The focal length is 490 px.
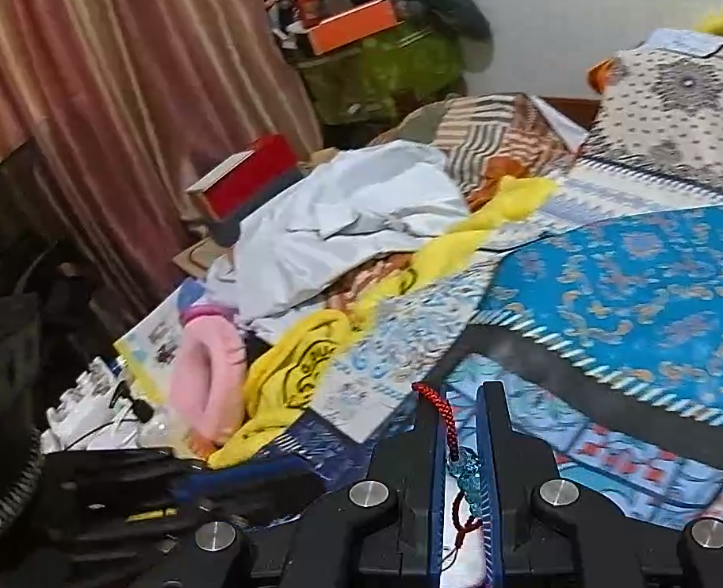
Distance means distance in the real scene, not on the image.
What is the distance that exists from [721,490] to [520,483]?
0.20 metres

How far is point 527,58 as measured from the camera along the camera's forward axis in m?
1.52

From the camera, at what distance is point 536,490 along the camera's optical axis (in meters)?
0.07

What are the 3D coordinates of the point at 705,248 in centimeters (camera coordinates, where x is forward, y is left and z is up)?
(32.9, -28.0, 3.6)

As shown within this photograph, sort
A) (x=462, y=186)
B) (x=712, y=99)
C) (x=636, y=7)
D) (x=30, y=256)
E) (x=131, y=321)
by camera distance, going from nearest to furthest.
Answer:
(x=712, y=99) → (x=462, y=186) → (x=636, y=7) → (x=30, y=256) → (x=131, y=321)

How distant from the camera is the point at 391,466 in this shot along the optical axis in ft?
0.29

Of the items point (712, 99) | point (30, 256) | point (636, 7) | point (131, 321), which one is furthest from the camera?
point (131, 321)

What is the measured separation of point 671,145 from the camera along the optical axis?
1.608 feet

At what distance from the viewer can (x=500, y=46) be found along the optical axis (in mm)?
1568

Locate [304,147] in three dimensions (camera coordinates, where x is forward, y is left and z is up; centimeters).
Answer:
(184.5, 23.6, 56.4)

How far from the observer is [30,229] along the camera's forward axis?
1.36 meters

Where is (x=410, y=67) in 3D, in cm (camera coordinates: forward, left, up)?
(152.8, -14.3, 76.4)

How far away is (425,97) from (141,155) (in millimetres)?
1031

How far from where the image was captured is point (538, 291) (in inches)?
13.40

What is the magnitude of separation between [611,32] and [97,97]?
1.71 meters

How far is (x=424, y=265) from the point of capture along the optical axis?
534mm

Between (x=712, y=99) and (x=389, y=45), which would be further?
(x=389, y=45)

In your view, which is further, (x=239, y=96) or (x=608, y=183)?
(x=239, y=96)

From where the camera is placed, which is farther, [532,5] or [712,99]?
[532,5]

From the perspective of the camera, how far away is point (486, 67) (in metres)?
1.67

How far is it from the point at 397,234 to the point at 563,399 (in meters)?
0.53

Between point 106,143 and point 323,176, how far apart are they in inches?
39.86

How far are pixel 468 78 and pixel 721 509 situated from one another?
1879mm
